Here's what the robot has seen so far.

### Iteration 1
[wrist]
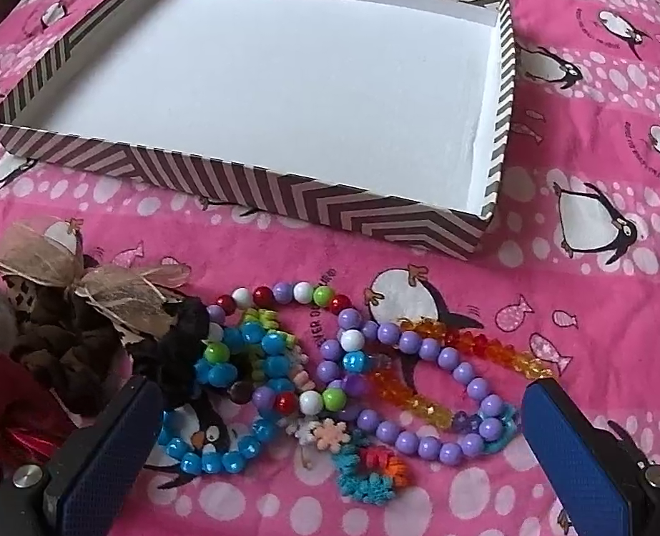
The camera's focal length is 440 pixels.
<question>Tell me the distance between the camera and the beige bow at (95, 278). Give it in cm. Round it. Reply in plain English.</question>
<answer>The depth is 18cm.</answer>
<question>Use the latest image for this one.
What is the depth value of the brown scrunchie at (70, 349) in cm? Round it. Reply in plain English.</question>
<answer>Around 16cm.</answer>

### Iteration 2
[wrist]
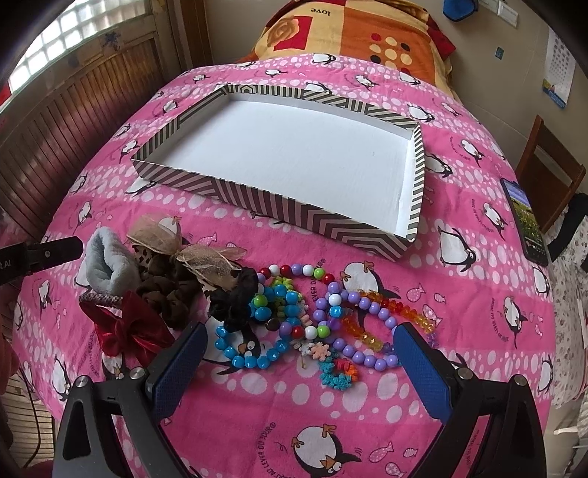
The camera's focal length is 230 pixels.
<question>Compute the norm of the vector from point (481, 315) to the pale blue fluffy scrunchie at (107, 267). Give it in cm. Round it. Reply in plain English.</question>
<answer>It comes to 35cm.</answer>
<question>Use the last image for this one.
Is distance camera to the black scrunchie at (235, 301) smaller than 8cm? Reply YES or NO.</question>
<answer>NO</answer>
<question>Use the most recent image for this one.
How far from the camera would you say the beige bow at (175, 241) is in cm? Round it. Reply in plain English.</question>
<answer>17cm or so.</answer>

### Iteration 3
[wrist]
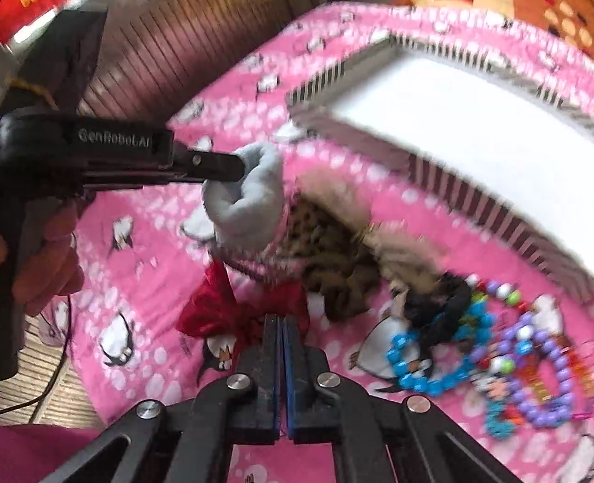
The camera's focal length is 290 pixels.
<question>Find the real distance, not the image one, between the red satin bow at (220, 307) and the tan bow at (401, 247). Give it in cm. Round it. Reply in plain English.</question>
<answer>It's about 12cm.</answer>
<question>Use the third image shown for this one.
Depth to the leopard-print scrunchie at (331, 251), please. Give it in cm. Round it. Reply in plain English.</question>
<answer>Close to 18cm.</answer>
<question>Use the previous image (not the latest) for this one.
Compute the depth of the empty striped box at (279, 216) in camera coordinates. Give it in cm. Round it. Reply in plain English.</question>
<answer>20cm or so.</answer>
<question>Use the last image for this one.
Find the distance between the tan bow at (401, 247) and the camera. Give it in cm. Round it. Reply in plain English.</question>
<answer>The depth is 17cm.</answer>
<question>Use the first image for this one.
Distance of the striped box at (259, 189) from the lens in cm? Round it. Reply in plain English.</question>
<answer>Depth: 20cm.</answer>
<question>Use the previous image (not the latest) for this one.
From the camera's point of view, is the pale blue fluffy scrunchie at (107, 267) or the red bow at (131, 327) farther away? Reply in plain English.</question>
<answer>The pale blue fluffy scrunchie is more distant.</answer>
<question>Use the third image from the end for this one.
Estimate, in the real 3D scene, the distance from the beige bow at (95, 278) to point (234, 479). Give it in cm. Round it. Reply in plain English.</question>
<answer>That's roughly 11cm.</answer>
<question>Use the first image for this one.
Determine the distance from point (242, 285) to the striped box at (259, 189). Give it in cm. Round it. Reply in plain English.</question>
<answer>Straight line: 5cm.</answer>
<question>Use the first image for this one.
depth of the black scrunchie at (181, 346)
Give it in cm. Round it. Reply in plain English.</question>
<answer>That's 14cm.</answer>
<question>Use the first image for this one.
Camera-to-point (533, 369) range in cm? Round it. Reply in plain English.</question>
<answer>About 17cm from the camera.</answer>
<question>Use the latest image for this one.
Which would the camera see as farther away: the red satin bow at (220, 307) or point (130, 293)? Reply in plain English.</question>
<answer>Farther: point (130, 293)</answer>
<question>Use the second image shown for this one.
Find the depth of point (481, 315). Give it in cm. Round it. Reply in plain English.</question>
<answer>It's about 16cm away.</answer>
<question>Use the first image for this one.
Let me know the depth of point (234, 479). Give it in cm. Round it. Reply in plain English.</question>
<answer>16cm.</answer>
